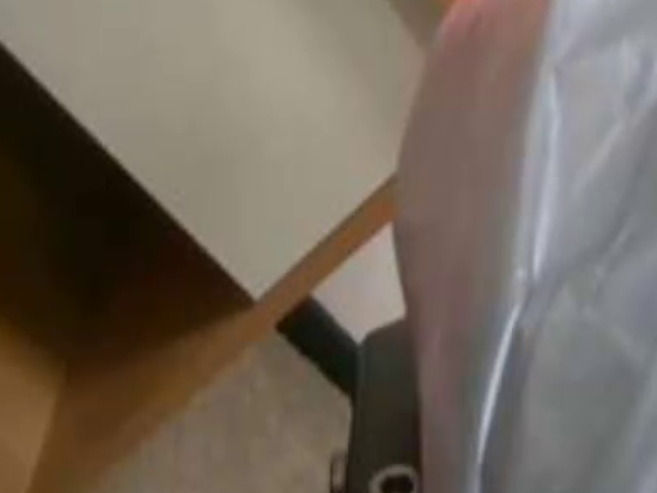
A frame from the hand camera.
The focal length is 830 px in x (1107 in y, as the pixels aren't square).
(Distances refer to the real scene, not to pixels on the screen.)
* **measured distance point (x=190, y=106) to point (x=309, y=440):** 50cm
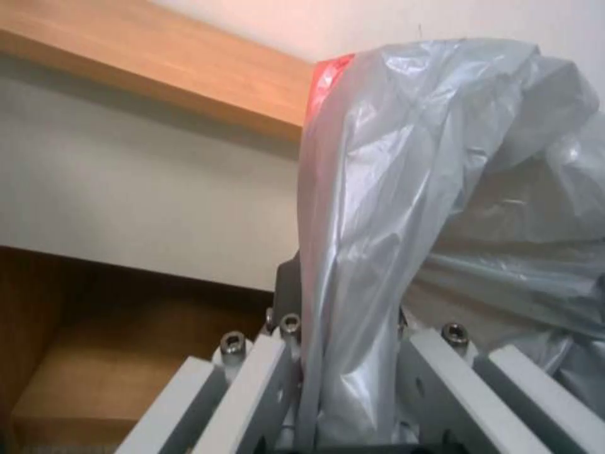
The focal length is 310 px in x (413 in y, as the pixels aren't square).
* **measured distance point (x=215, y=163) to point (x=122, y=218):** 11cm
